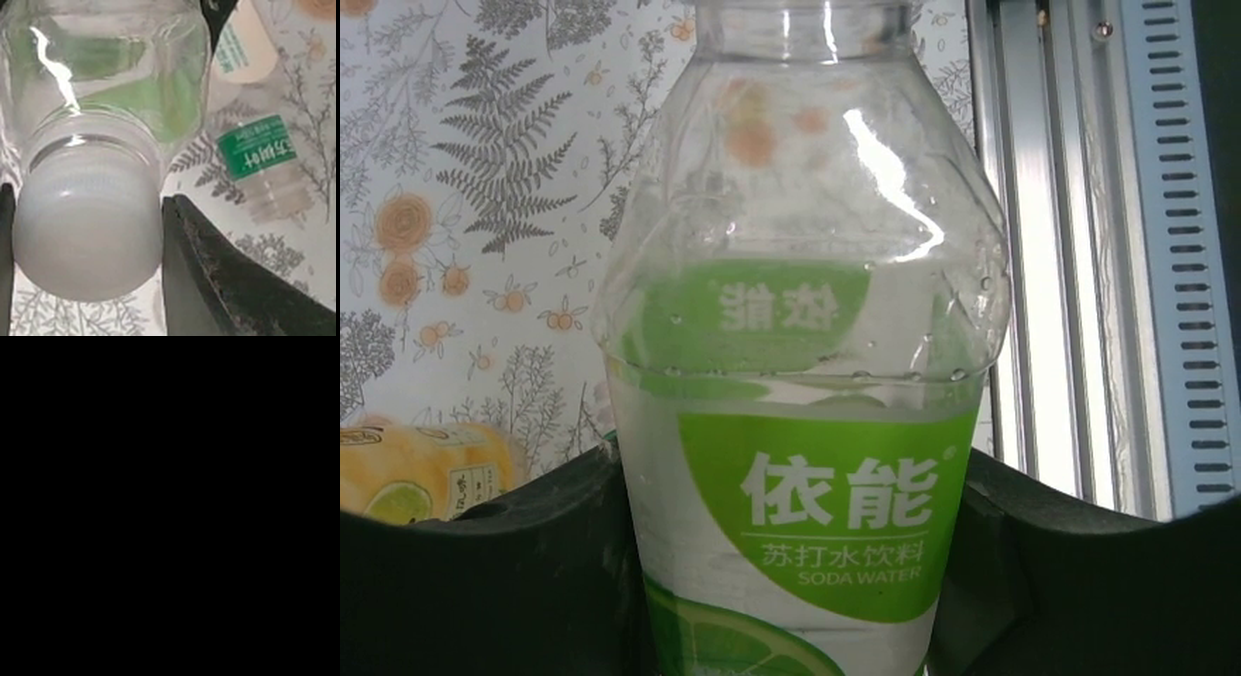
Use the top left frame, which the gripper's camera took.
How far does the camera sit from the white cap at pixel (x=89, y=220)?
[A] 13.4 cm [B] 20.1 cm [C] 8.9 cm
A
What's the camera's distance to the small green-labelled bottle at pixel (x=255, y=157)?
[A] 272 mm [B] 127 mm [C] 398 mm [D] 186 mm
C
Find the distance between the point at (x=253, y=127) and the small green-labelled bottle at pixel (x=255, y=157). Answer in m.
0.017 m
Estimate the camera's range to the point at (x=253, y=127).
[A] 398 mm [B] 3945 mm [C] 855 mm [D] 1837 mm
A
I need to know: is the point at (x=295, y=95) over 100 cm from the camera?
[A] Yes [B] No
B
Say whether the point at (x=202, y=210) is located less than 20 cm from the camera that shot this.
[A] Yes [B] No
B
